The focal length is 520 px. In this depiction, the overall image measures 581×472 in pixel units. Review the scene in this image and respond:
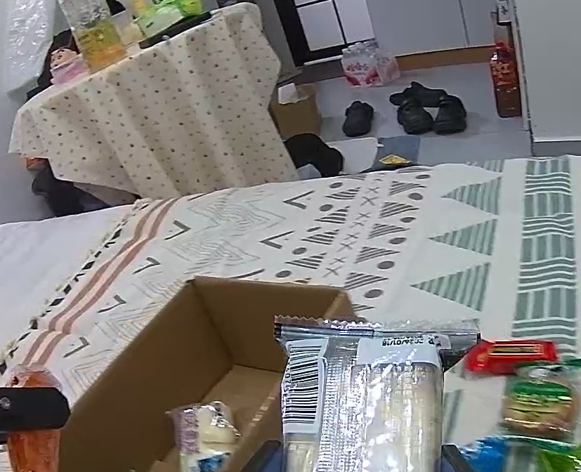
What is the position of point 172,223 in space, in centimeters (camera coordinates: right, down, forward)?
(-17.9, -2.3, 78.3)

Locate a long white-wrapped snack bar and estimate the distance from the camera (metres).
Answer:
[206, 434], 0.336 metres

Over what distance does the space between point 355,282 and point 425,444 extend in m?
0.39

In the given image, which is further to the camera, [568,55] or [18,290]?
[568,55]

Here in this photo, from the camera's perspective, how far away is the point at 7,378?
0.59 m

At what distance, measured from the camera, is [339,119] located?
2270 mm

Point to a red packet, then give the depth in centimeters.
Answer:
(508, 352), 34.3 centimeters

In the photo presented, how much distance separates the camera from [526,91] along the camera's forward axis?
1.49m

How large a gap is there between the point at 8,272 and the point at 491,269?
2.775ft

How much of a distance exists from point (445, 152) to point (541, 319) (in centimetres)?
140.2

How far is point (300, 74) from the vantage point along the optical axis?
3239 mm

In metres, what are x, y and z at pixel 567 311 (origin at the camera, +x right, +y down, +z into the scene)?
(0.218, 0.055, 0.371)

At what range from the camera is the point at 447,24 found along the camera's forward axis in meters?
2.46

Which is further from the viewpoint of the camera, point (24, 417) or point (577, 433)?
point (577, 433)

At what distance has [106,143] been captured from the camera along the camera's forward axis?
0.98 metres

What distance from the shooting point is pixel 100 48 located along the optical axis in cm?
89.2

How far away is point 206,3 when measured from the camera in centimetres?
290.1

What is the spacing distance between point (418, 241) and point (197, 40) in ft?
2.04

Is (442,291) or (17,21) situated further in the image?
(17,21)

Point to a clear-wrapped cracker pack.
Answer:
[360, 425]
